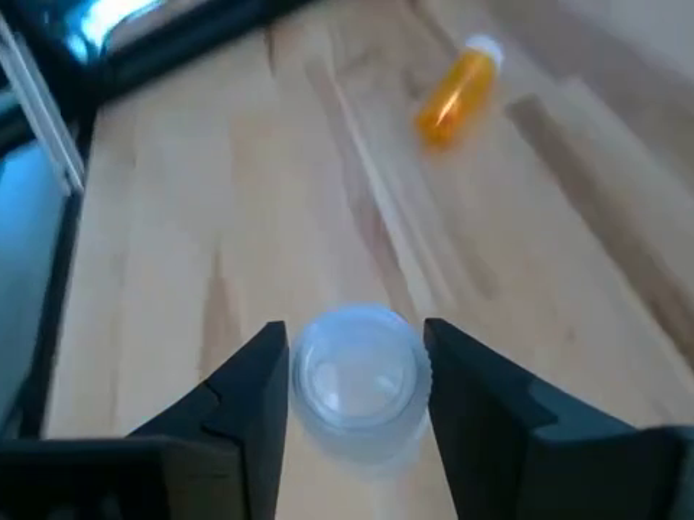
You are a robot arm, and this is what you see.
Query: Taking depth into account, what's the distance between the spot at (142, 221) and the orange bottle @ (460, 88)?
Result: 0.232 meters
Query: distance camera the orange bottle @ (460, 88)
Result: 0.278 meters
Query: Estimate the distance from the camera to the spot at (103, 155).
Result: 0.397 meters
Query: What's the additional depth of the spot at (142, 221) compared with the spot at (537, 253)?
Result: 0.105 meters
